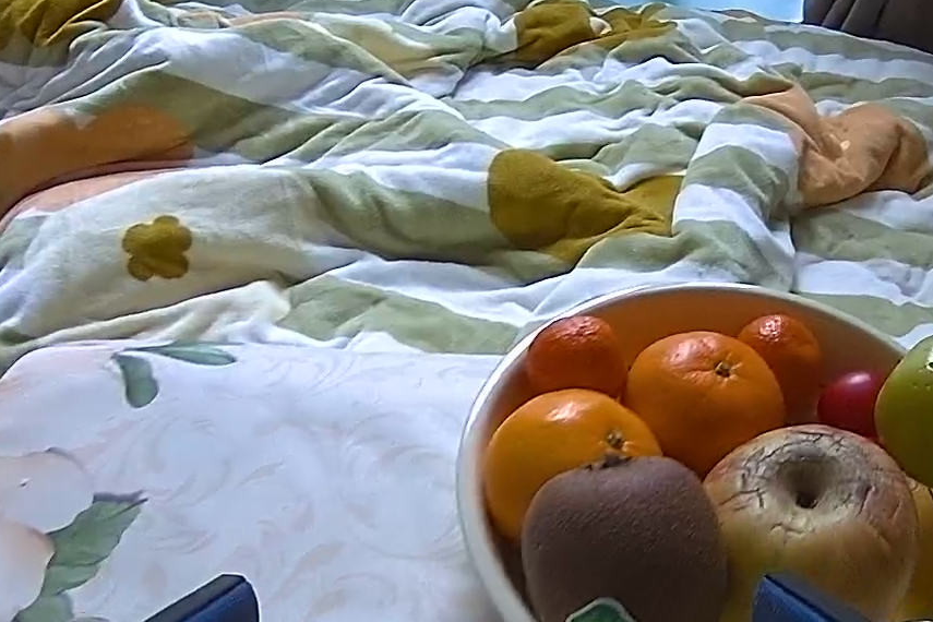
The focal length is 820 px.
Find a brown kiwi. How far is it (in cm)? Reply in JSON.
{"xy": [624, 574], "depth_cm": 19.1}
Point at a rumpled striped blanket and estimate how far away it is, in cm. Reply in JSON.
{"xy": [395, 181], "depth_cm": 69.4}
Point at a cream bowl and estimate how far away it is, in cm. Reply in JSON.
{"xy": [493, 399], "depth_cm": 27.6}
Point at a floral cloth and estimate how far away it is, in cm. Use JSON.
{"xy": [308, 487], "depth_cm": 29.3}
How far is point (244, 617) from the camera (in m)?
0.135
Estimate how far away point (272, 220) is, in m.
0.669
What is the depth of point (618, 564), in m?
0.191
